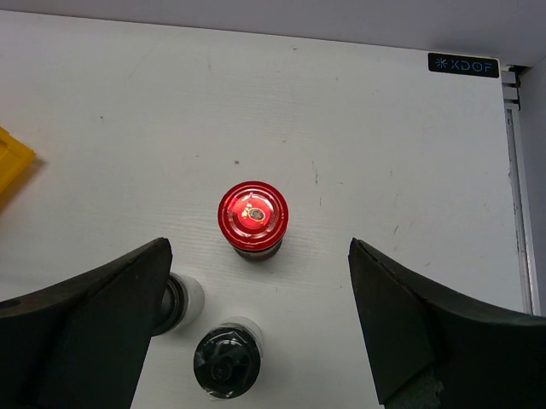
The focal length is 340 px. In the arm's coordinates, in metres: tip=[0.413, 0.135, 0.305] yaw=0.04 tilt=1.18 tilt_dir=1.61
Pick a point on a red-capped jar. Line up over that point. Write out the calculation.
Red-capped jar: pixel (252, 209)
Going straight down, the gripper lands at: (267, 287)
Offset right in the picture ≈ -0.012 m
Offset up in the picture ≈ 0.063 m
Picture right, in the arm's axes = (cos(yaw), sin(yaw)) = (cos(0.04), sin(0.04)) = (0.999, 0.040)
Picture up, in the arm's axes = (-sin(yaw), cos(yaw)) = (-0.040, 0.999)
Move = offset right * picture right + offset up * picture up = -0.012 * (0.999, 0.040) + 0.063 * (-0.040, 0.999) = (-0.015, 0.062) m
Goal = tip + move = (0.413, 0.135) + (-0.015, 0.062) = (0.398, 0.197) m
Length of the move = sqrt((-0.015)^2 + 0.062^2) = 0.064 m
Lined up to begin with (within 0.02 m)? 0.064 >= 0.02, so no
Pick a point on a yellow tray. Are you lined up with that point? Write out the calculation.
Yellow tray: pixel (15, 155)
Going straight down, the gripper lands at: (267, 287)
Offset right in the picture ≈ -0.321 m
Offset up in the picture ≈ 0.157 m
Picture right, in the arm's axes = (cos(yaw), sin(yaw)) = (cos(0.04), sin(0.04)) = (0.999, 0.040)
Picture up, in the arm's axes = (-sin(yaw), cos(yaw)) = (-0.040, 0.999)
Move = offset right * picture right + offset up * picture up = -0.321 * (0.999, 0.040) + 0.157 * (-0.040, 0.999) = (-0.327, 0.144) m
Goal = tip + move = (0.413, 0.135) + (-0.327, 0.144) = (0.086, 0.279) m
Length of the move = sqrt((-0.327)^2 + 0.144^2) = 0.357 m
Lined up (within 0.02 m)? 0.357 >= 0.02, so no
